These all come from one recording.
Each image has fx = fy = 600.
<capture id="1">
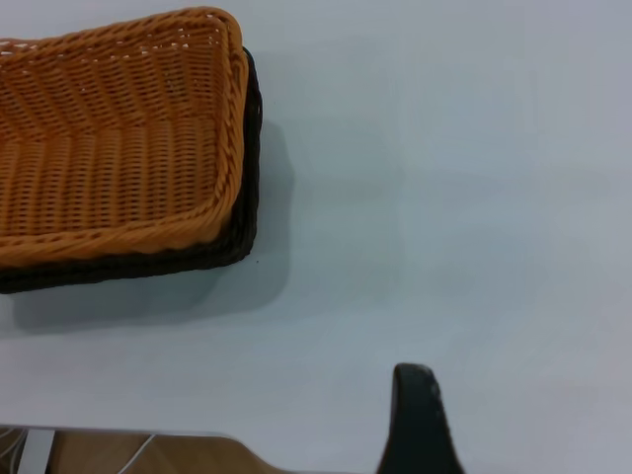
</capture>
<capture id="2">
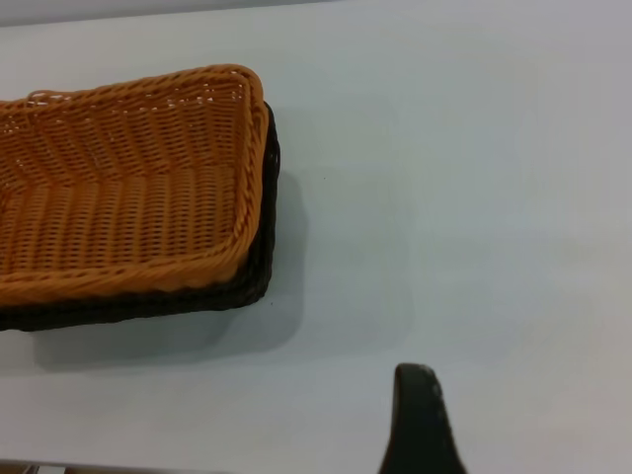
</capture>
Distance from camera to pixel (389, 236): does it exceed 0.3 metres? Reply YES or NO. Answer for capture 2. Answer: YES
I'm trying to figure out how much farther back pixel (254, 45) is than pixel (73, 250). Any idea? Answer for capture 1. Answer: 0.21 metres, approximately.
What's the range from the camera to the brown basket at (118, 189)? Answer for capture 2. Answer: Somewhere near 0.57 metres.
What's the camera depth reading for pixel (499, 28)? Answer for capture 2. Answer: The depth is 0.64 metres.
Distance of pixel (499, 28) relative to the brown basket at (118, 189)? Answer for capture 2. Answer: About 0.43 metres.
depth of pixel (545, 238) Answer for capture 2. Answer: Pixel (545, 238) sits about 0.51 metres away.
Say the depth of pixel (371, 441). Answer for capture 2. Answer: The depth is 0.45 metres.
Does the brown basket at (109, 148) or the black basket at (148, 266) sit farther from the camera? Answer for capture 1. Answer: It would be the brown basket.
